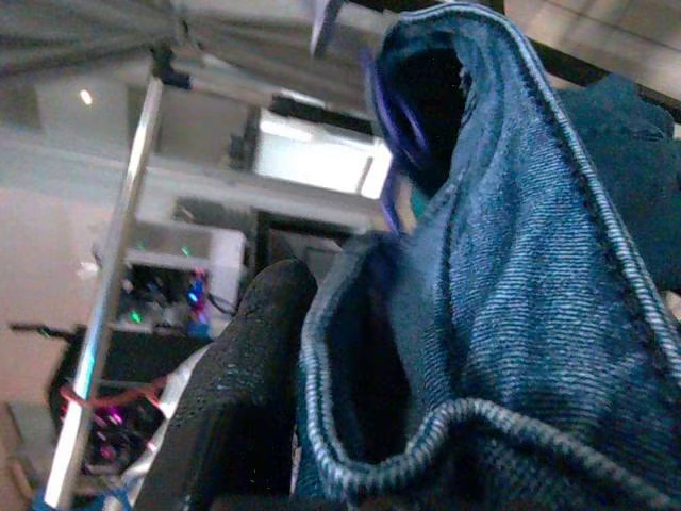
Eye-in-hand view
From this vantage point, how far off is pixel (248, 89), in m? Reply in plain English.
Along the camera's viewing axis, pixel (248, 89) is 0.651m out.
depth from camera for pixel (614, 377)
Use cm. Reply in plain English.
From the lens, pixel (614, 377) is about 5.6cm away.
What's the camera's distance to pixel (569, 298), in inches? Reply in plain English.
In camera coordinates, pixel (569, 298) has a depth of 2.4in.
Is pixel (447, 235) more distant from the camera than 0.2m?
no
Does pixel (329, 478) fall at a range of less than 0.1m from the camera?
yes
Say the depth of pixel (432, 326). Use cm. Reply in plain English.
Pixel (432, 326) is at a depth of 7.0cm.
